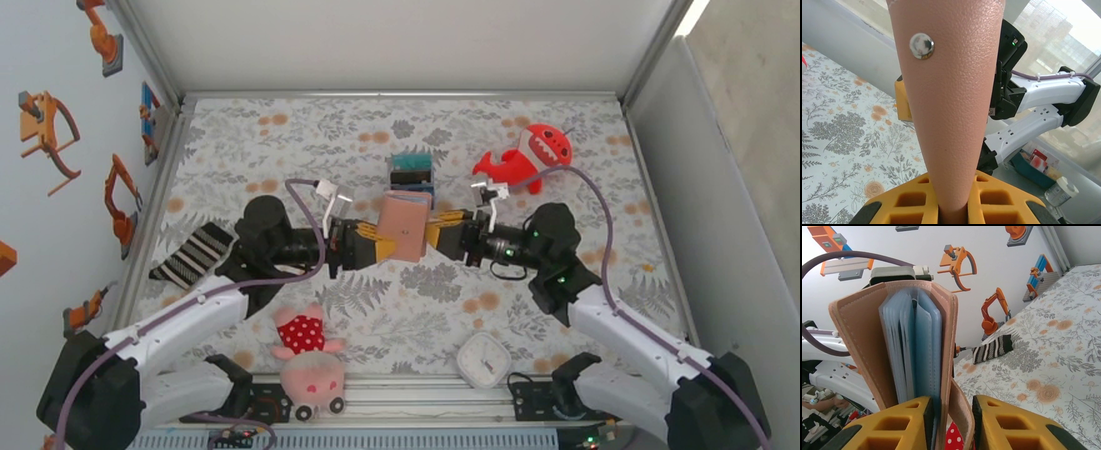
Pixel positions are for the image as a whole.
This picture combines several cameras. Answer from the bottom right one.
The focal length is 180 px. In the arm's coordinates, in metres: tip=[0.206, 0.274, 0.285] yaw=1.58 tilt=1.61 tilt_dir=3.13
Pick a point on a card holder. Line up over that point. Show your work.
Card holder: pixel (858, 338)
Where the gripper would land: (953, 404)
Offset right in the picture ≈ -0.011 m
Offset up in the picture ≈ -0.001 m
Picture right, in the arm's axes = (cos(yaw), sin(yaw)) = (cos(1.58), sin(1.58)) = (-0.009, 1.000)
Picture up, in the arm's axes = (-sin(yaw), cos(yaw)) = (-1.000, -0.009)
Move = offset right · picture right + offset up · picture up = -0.011 · (-0.009, 1.000) + (-0.001) · (-1.000, -0.009) = (0.001, -0.011) m
Target = tip + move = (0.206, 0.274) + (0.001, -0.011) = (0.207, 0.263) m
Distance to move = √(0.001² + (-0.011)²) = 0.011 m
Lined up already (within 0.02 m)? 0.011 < 0.02, so yes
